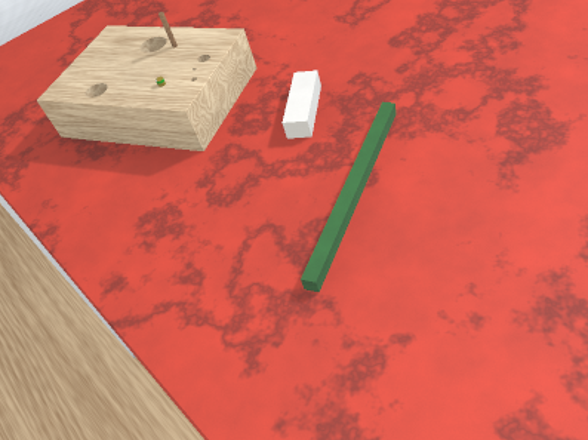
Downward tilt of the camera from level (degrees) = 47 deg
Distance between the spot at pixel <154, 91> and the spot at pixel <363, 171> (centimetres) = 24 centimetres
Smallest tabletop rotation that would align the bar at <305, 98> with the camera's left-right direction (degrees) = 82 deg
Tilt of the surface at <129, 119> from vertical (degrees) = 0 deg
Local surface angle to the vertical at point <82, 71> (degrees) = 90 deg
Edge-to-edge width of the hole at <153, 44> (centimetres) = 3 centimetres
